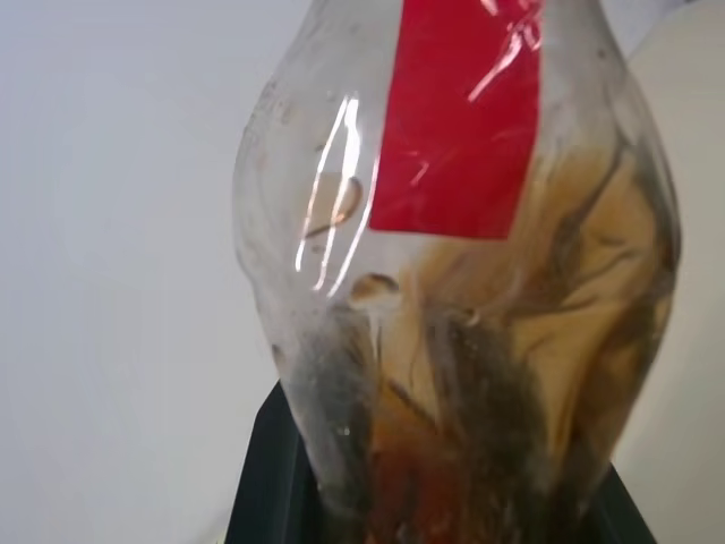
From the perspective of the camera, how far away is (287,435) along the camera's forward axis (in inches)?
2.64

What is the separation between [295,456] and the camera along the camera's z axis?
64mm

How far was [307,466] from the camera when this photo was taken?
0.063 m

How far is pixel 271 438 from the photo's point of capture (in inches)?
2.74

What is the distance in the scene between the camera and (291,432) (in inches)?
2.60

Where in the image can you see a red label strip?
(459, 126)

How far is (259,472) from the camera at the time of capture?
2.65 inches
